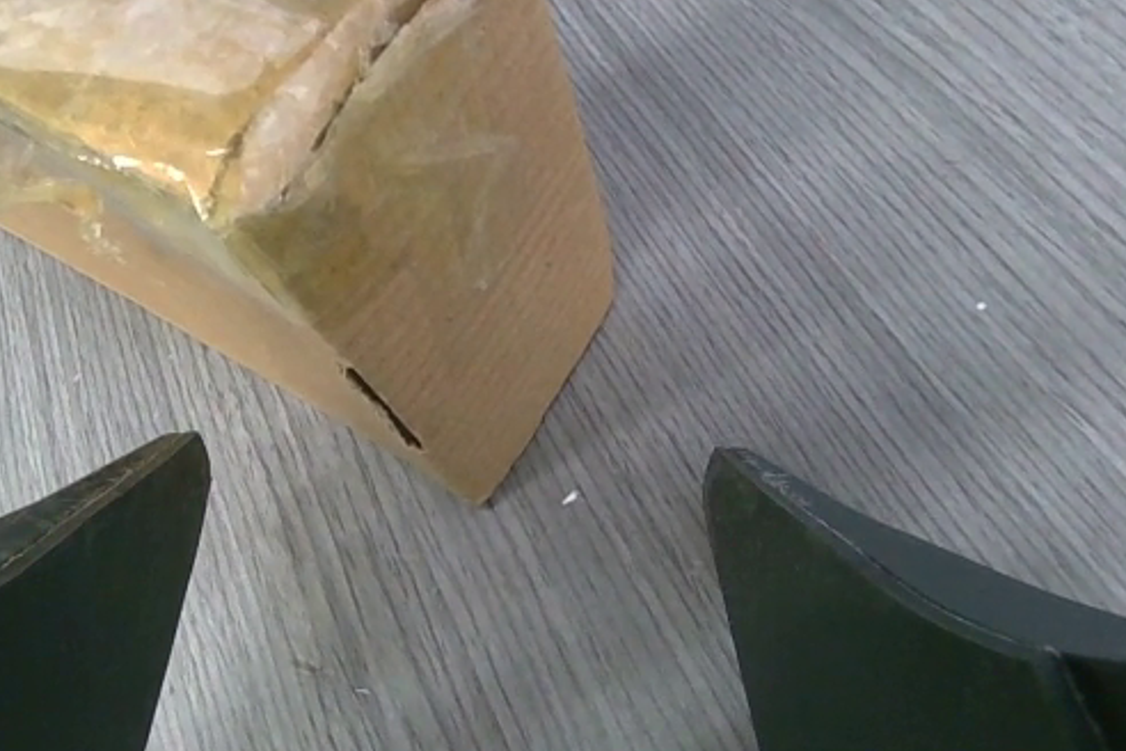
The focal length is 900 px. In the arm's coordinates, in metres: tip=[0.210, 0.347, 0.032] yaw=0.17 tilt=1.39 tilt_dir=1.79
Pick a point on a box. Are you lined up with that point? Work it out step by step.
Box: at (246, 72)
Spot straight below the gripper: (449, 471)
Gap right in the image ≈ 0.003 m
Gap up in the image ≈ 0.011 m
Image right, in the arm's axes = (cos(yaw), sin(yaw)) = (cos(0.17), sin(0.17)) = (0.986, 0.169)
Image up, in the arm's axes = (-sin(yaw), cos(yaw)) = (-0.169, 0.986)
Move = gap right × image right + gap up × image up = 0.003 × (0.986, 0.169) + 0.011 × (-0.169, 0.986) = (0.001, 0.011) m
New position = tip + move = (0.210, 0.347) + (0.001, 0.011) = (0.211, 0.358) m
Length of the move = √(0.001² + 0.011²) = 0.011 m
Lined up (within 0.02 m)? 0.011 < 0.02, so yes
